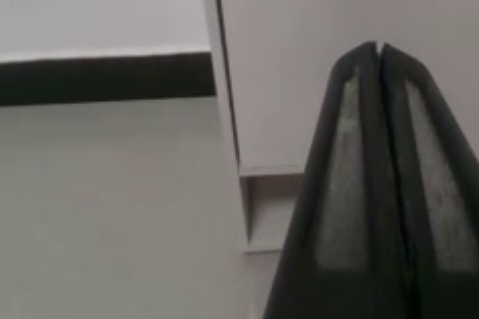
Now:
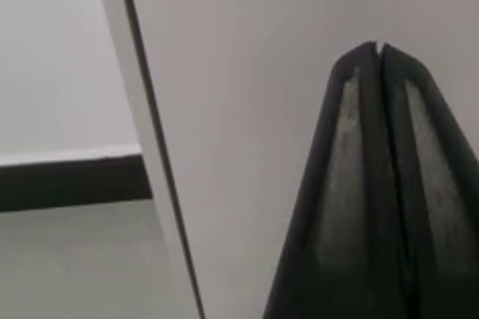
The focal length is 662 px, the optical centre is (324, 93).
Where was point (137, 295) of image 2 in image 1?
[179, 165]
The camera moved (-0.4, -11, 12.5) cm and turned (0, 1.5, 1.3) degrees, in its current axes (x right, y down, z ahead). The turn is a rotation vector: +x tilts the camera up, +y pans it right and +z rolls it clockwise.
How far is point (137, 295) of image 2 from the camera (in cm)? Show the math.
In image 1: (179, 165)
Lens distortion: small
Without the rotation = (179, 165) rotated by (0, -1.5, -1.3) degrees = (162, 169)
Shift in y = 169 - 295 = -126 px
Pixels from centre = 169 - 93 = 76 px
Depth = (focal length * move down - pixels from centre * move ahead) / shift = (662 * (-11) - 76 * 12.5) / (-126) = (-7282 - 950) / (-126) = -8232 / (-126) = 65.3 cm
